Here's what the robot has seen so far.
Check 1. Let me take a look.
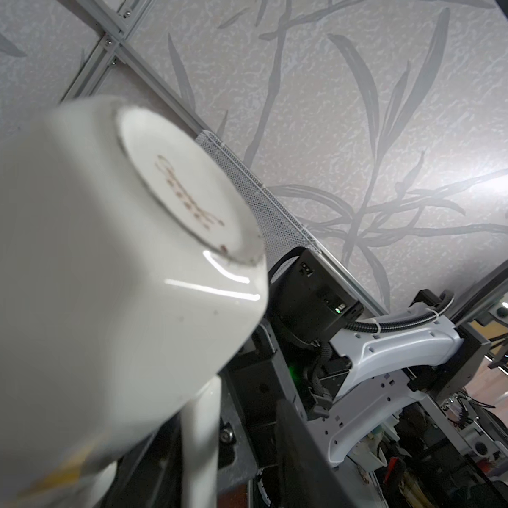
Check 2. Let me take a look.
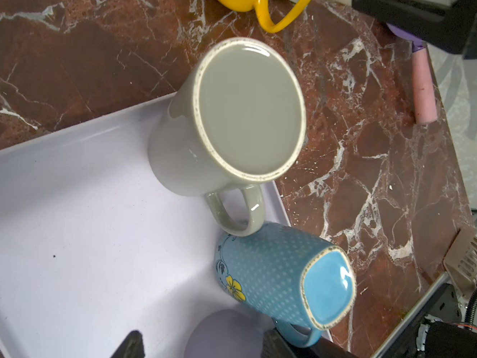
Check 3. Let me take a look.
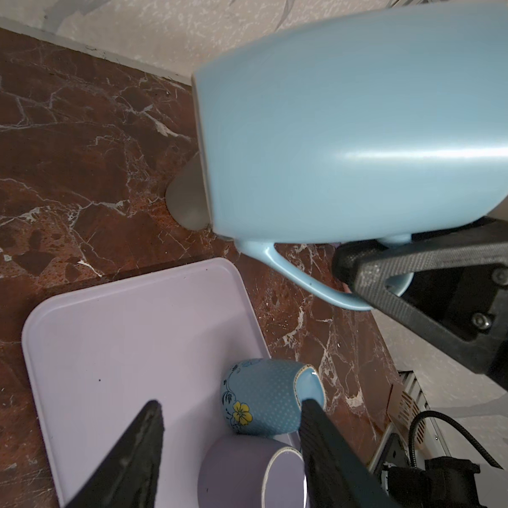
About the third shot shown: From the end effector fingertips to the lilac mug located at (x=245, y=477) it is 21.9 cm.
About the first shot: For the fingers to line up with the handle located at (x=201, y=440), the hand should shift 0.8 cm to the left.
